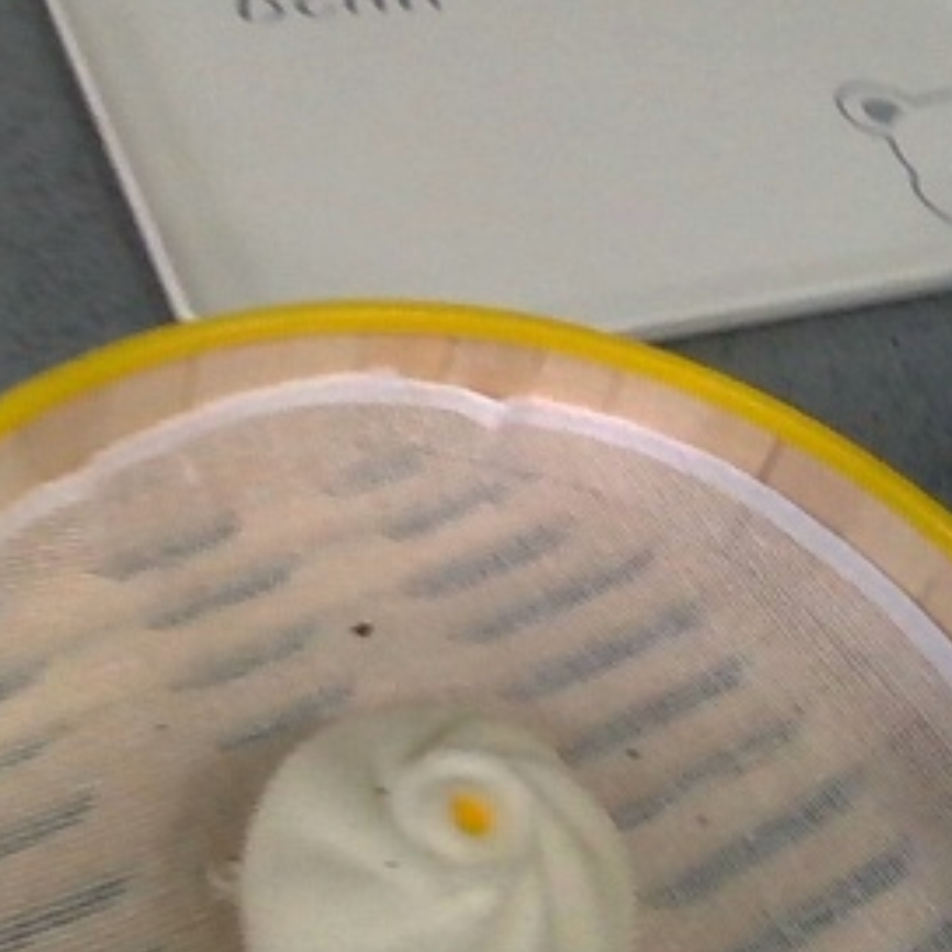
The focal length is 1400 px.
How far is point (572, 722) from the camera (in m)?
0.247
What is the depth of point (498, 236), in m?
0.401
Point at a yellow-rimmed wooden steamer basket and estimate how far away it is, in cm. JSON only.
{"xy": [232, 533], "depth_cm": 26.6}
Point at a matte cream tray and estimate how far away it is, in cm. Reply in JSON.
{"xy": [736, 82], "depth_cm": 49.5}
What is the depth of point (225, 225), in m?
0.387
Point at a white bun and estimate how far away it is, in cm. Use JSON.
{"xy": [435, 894], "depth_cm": 18.5}
